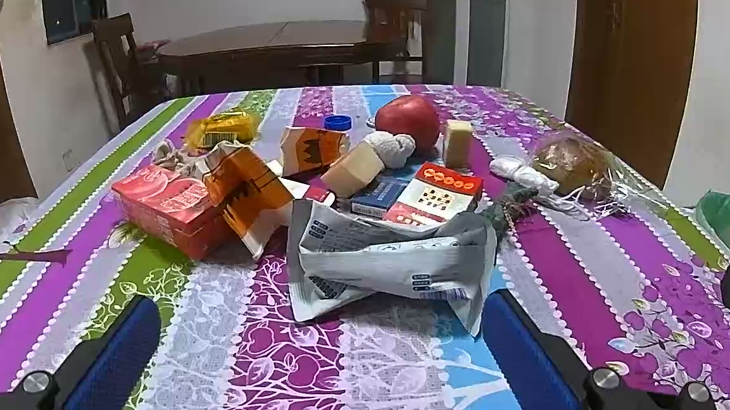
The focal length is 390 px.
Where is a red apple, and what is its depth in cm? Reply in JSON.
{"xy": [408, 122], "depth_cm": 43.0}
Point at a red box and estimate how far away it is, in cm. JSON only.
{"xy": [171, 207], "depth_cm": 29.8}
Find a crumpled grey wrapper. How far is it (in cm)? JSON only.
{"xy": [386, 264], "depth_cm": 22.7}
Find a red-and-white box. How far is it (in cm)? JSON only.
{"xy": [440, 195], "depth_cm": 30.4}
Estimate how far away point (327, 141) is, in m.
0.424
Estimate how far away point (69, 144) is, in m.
1.629
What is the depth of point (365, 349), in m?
0.217
